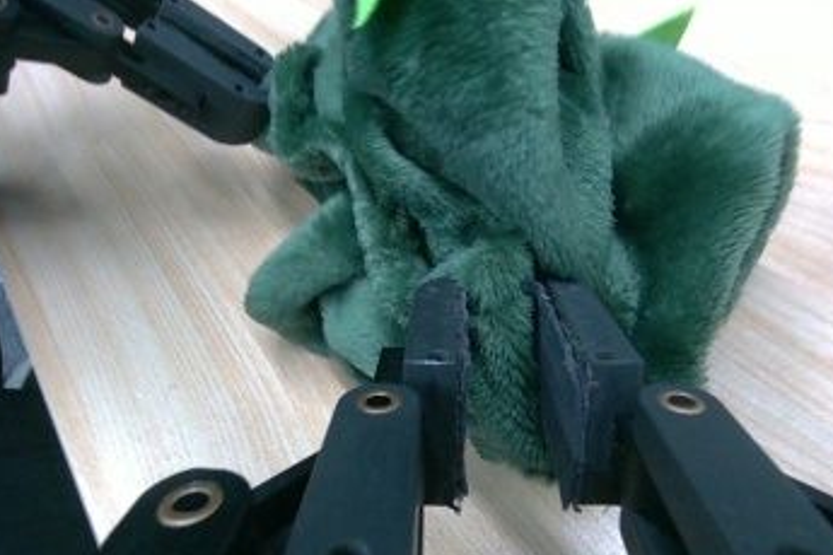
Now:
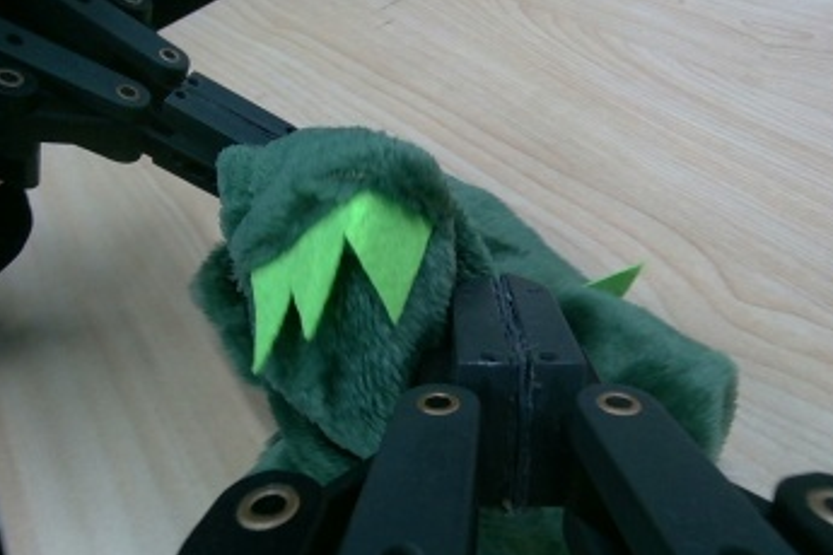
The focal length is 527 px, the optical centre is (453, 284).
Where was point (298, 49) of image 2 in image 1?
out of view
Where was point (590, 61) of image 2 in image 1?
out of view
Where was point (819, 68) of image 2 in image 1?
out of view
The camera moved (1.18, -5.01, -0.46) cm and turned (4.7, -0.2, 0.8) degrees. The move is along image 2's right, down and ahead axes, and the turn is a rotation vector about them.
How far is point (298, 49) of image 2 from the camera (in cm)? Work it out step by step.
Same point in image 1: out of view, so can't triangulate
Estimated depth: about 35.8 cm
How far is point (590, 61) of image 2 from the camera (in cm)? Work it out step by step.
Same point in image 1: out of view, so can't triangulate
Estimated depth: about 28.9 cm
